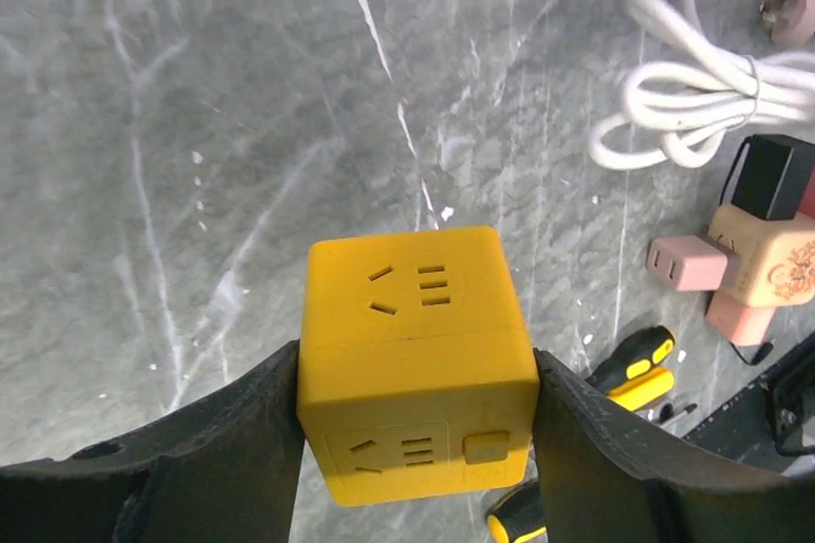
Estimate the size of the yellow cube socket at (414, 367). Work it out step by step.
True size ≈ 7.7 cm
Edges: (399, 234), (429, 496)
Apparent size = √((429 - 399)² + (496 - 234)²) = 264 px
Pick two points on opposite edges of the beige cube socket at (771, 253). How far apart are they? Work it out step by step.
True size ≈ 5.6 cm
Edges: (765, 306), (775, 222)
Apparent size = √((775 - 765)² + (306 - 222)²) = 85 px
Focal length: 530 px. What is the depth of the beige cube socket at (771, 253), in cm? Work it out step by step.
Depth = focal length × true size / apparent size = 530 × 5.6 / 85 = 34.9 cm
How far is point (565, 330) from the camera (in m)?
0.353
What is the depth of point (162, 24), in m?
0.215
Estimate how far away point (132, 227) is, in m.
0.222
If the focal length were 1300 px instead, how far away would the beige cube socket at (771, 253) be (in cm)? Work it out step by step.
Depth = focal length × true size / apparent size = 1300 × 5.6 / 85 = 85.6 cm
